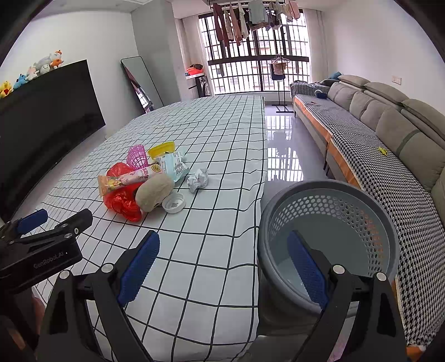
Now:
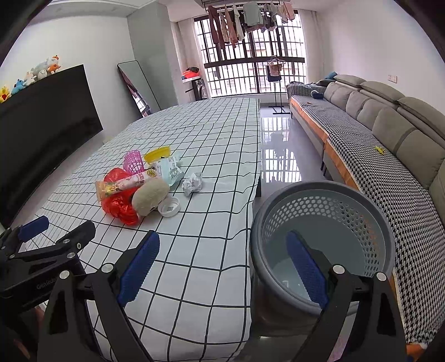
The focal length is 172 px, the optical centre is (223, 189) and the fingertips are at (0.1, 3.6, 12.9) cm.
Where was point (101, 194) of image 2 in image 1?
[103, 189]
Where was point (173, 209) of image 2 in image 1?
[178, 205]
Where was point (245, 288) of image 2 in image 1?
[253, 287]
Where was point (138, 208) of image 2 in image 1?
[142, 204]
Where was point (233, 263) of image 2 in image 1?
[240, 261]
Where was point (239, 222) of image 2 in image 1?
[246, 219]
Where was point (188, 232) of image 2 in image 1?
[194, 229]
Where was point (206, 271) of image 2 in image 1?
[212, 270]
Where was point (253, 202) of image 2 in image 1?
[260, 199]
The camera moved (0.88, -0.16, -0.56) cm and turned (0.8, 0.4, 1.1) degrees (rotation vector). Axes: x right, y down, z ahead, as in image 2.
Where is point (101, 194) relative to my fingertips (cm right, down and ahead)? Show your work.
Match in image 1: (103, 189)
Lens distortion: too large to triangulate
Estimated depth ~ 23.9 cm
Right of the camera ~ -20.9 cm
Down from the camera ~ 0.8 cm
Offset = (right, down, depth) - fingertips = (-20.9, 0.8, 23.9) - (0.1, 3.6, 12.9) = (-21.0, -2.8, 11.0) cm
Is that point where the fingertips would close? no
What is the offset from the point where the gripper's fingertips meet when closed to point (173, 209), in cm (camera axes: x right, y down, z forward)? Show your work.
Match in image 1: (178, 205)
Lens distortion: small
With the camera's turn undone = (178, 205) rotated by (-0.8, -0.4, -1.1) degrees = (177, 208)
Parallax in x = 177 - 173 = 4 px, too small to triangulate
Estimated depth ~ 27.3 cm
Right of the camera ~ -8.2 cm
Down from the camera ~ 3.2 cm
Offset = (right, down, depth) - fingertips = (-8.2, 3.2, 27.3) - (0.1, 3.6, 12.9) = (-8.3, -0.4, 14.4) cm
Is that point where the fingertips would close? no
